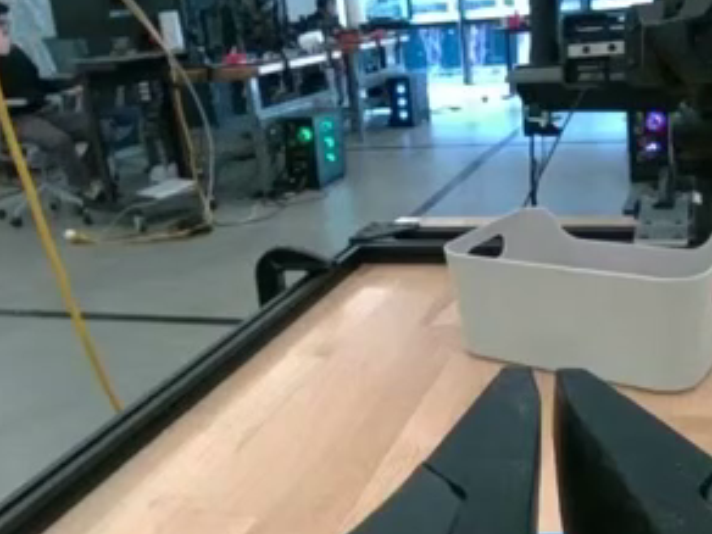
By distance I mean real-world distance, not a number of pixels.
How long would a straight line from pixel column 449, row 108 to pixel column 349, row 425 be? 5.113 meters
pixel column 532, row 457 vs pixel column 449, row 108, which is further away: pixel column 449, row 108
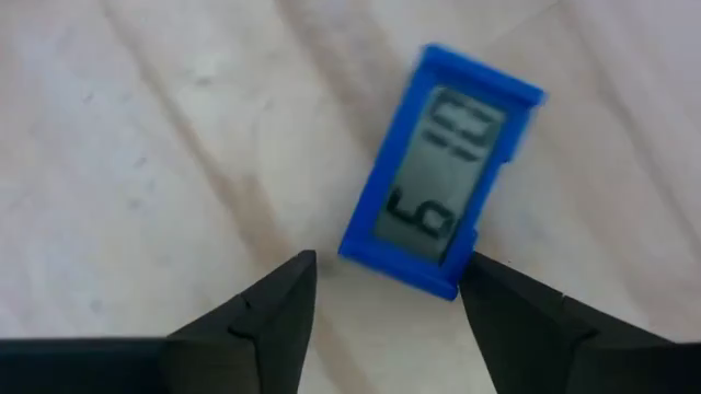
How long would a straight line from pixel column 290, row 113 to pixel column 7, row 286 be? 0.112 meters
